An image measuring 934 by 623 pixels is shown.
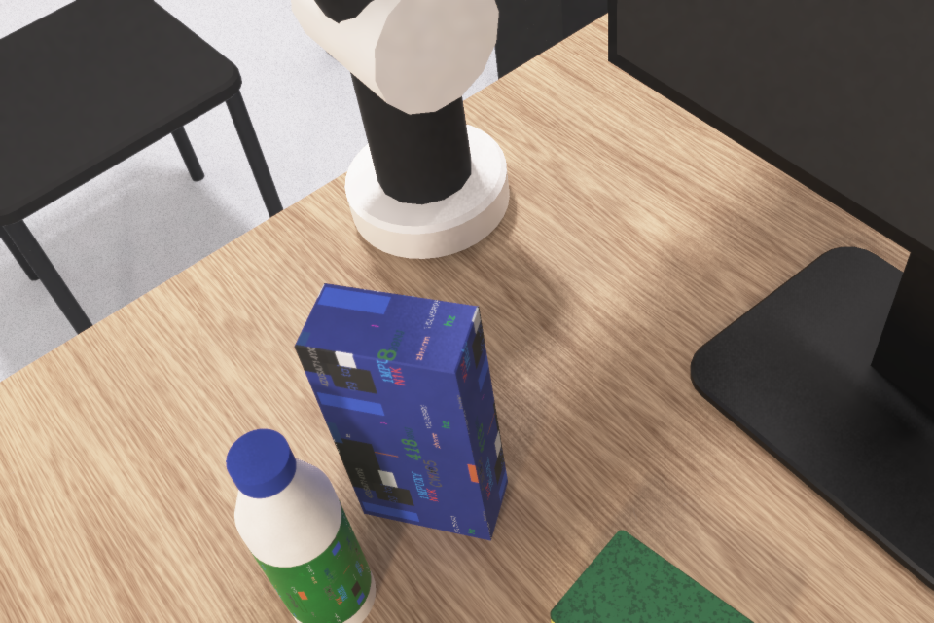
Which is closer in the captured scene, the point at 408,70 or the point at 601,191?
the point at 408,70

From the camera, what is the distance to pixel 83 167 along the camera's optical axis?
1.43 meters

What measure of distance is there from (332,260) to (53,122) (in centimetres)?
95.0

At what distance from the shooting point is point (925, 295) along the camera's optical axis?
0.55 metres

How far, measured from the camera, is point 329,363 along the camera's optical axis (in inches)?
18.83

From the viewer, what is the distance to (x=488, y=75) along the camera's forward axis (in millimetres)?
2184

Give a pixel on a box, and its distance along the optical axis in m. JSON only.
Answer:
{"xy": [409, 406], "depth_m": 0.489}

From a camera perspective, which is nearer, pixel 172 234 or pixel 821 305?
pixel 821 305

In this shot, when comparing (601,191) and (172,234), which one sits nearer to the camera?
(601,191)

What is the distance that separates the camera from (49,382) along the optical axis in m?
0.71

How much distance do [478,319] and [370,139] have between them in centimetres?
26.7

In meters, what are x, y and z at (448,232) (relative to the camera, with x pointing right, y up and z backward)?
(-0.014, 0.058, -0.715)

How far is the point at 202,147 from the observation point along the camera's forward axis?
214.0 centimetres

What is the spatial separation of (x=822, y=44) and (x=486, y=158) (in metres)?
0.30

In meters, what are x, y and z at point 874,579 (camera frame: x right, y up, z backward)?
(0.227, -0.150, -0.549)

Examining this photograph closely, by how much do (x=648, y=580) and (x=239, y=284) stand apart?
1.251 ft

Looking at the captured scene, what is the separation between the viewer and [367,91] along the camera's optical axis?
25.85 inches

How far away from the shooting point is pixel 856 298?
65.9 cm
